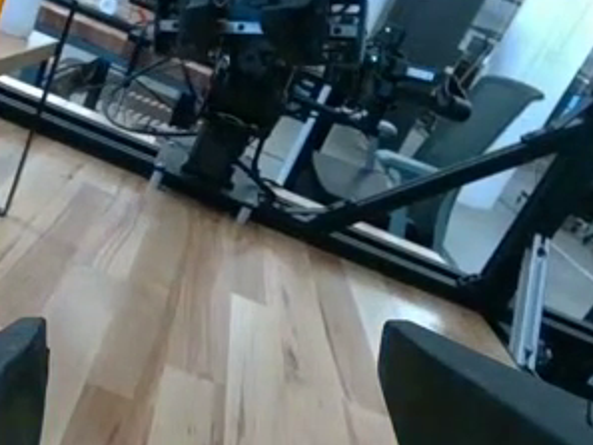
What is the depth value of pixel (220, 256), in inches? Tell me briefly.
Seen from the camera, pixel (220, 256) lies at a depth of 24.5in.

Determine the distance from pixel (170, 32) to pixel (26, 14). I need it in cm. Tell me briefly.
In the real scene, pixel (170, 32) and pixel (26, 14) are separated by 24.0cm, point to point.

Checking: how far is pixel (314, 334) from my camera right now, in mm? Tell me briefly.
Seen from the camera, pixel (314, 334) lies at a depth of 566mm.

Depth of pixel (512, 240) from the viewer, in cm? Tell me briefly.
The z-distance from the camera to pixel (512, 240) is 79.6cm.

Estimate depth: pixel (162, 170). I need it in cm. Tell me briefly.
Relative to the camera, pixel (162, 170) sits at a depth of 72.7cm.

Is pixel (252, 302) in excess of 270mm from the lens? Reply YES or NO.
YES

